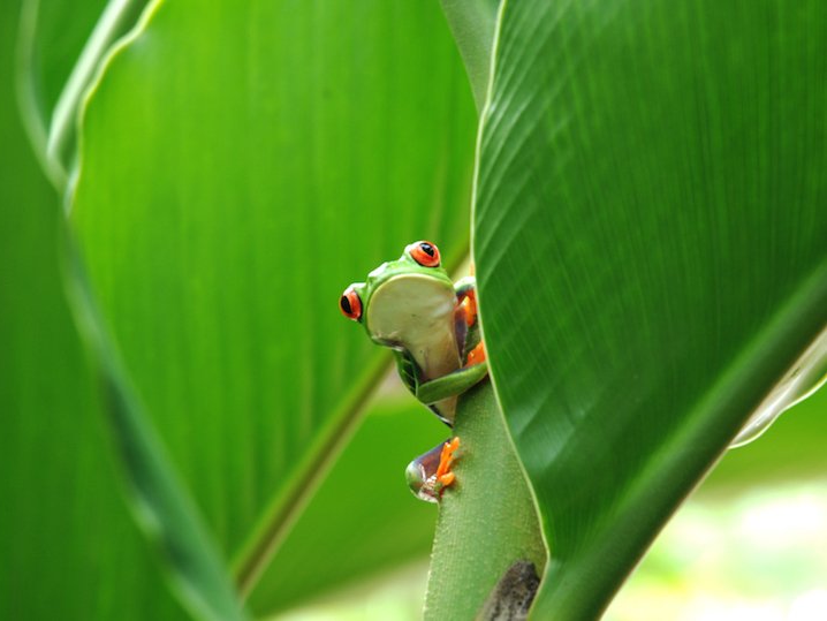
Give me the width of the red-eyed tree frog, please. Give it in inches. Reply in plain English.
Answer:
roughly 0.7 in
